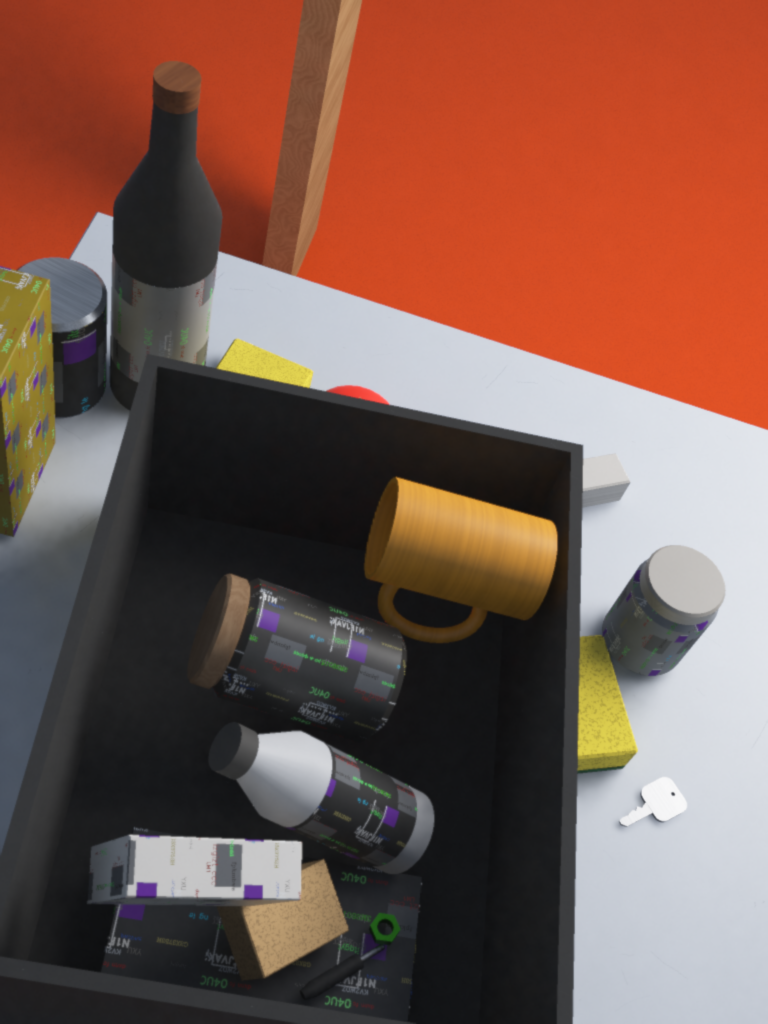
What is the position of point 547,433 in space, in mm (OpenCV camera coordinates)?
(141, -68, 1088)

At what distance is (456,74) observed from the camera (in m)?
2.91

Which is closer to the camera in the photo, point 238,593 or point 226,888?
point 226,888

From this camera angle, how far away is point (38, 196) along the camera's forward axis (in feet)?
8.01

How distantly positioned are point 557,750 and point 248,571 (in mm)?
307

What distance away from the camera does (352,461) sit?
89.0 centimetres

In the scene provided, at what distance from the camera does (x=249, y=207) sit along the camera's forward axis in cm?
253.6

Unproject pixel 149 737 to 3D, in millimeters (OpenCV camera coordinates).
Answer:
(-160, 154, 861)

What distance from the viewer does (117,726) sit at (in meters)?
0.86

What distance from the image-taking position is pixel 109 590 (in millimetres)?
812

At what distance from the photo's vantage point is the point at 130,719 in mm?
866

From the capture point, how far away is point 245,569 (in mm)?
950

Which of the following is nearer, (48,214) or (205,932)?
(205,932)

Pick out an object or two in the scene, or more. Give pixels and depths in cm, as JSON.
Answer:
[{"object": "nut", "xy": [390, 922], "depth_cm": 76.9}, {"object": "jar", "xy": [298, 658], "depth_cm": 77.0}]

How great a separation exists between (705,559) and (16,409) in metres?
0.50

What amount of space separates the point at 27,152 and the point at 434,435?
1923 mm

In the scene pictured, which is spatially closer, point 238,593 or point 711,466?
point 238,593

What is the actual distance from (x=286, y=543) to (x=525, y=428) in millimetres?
248
